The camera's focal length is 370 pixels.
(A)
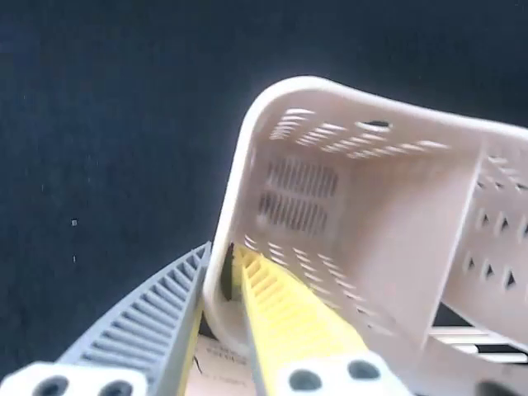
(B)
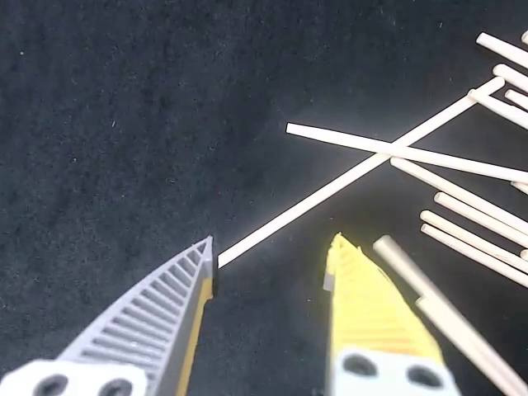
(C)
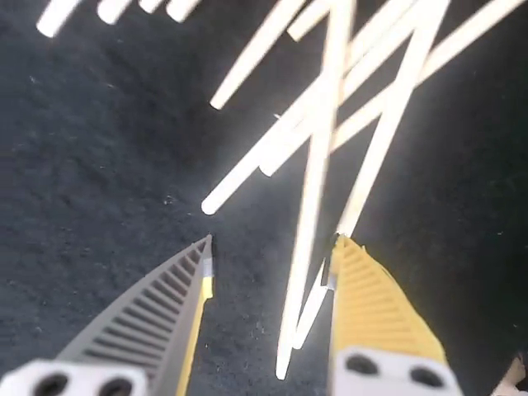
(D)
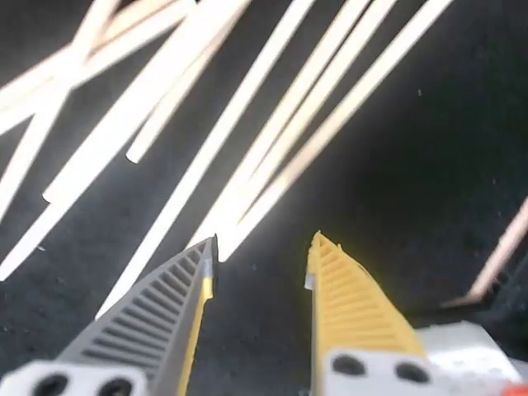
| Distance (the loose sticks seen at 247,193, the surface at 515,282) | 12.3 cm |
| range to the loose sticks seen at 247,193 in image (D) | 15.9 cm |
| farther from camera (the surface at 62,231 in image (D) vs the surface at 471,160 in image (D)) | The surface at 62,231 in image (D) |
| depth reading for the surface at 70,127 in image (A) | 26.7 cm |
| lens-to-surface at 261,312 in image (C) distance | 16.1 cm |
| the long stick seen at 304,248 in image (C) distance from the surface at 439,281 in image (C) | 5.5 cm |
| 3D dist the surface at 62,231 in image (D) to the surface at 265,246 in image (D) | 9.3 cm |
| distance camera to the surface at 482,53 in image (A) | 27.4 cm |
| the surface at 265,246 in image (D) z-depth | 16.6 cm |
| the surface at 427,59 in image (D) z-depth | 13.7 cm |
